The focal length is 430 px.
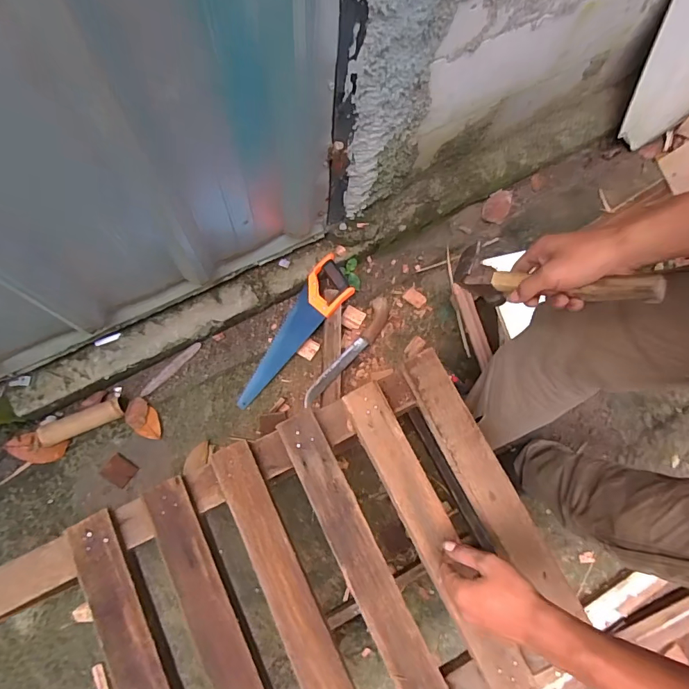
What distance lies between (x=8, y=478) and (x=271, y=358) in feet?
2.15

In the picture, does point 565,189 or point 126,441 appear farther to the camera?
point 565,189

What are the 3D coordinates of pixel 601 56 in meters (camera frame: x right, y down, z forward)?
(0.645, -0.722, 1.098)

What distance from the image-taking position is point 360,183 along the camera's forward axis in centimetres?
100.7

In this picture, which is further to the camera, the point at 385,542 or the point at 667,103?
the point at 667,103

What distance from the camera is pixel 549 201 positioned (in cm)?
127.2

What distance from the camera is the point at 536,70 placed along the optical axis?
100.7 centimetres

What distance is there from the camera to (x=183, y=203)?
81.0 centimetres

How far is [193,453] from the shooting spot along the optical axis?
1.02 m

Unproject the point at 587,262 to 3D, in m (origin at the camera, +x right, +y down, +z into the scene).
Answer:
(0.234, -0.078, 0.417)

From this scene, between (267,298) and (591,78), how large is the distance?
1037mm

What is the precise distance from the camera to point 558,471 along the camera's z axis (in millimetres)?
790

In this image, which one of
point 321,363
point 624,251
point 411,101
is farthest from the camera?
point 321,363

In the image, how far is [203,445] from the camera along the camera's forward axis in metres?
1.03

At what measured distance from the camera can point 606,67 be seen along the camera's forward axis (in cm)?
113.8

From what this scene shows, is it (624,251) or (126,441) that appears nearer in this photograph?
(624,251)

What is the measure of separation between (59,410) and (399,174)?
3.276ft

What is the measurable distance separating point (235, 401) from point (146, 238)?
43.1 centimetres

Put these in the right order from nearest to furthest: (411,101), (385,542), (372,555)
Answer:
(372,555), (411,101), (385,542)

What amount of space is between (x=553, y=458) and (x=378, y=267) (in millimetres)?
638

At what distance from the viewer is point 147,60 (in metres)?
0.54

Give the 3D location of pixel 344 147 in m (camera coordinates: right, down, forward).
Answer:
(-0.001, -0.388, 0.865)

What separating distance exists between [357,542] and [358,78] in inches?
28.62
